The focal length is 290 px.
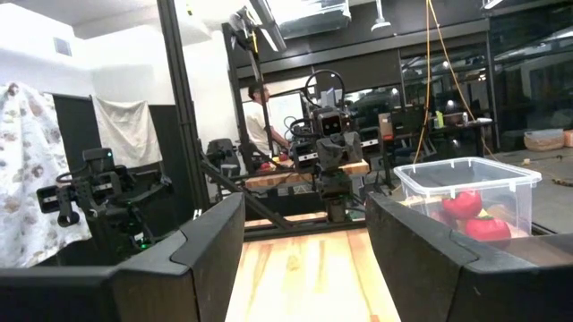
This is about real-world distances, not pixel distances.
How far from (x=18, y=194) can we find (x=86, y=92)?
81.83 inches

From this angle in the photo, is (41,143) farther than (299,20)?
No

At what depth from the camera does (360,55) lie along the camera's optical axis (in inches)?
152.49

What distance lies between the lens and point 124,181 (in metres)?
0.883

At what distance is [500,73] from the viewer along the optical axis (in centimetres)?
387.6

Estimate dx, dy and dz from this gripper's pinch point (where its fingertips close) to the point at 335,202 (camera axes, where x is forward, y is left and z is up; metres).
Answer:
(0.660, -0.123, -0.096)

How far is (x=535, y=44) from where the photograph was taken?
3.787m

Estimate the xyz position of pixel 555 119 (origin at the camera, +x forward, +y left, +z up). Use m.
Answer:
(3.933, -3.701, 0.542)

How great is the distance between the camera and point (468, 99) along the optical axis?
3.853m

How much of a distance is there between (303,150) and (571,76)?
503.7 centimetres

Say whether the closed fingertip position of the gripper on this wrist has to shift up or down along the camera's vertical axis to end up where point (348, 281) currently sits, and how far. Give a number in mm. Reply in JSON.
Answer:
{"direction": "down", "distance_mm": 198}

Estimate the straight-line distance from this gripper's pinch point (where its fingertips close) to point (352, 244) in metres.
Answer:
0.601

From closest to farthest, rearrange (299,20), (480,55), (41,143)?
(41,143), (299,20), (480,55)

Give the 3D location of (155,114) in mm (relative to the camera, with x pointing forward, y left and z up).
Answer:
(3928, 1751, 599)

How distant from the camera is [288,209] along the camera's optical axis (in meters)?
1.677

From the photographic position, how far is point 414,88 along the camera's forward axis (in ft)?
12.640

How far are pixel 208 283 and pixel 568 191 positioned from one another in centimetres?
430.1

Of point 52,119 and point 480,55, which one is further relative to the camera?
point 480,55

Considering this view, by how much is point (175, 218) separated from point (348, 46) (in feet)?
10.773

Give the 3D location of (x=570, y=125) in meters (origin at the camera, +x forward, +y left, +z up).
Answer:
(3.917, -3.888, 0.454)

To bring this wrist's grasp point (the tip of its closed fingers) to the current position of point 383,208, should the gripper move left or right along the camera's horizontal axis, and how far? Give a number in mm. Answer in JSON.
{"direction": "right", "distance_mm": 21}

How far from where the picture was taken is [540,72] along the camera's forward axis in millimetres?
3843

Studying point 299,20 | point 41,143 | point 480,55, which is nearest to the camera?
point 41,143

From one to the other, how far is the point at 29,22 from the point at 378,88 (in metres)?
4.275

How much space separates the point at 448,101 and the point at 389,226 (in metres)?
4.393

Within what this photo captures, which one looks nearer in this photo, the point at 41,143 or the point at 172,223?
the point at 41,143

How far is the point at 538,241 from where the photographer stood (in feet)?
1.270
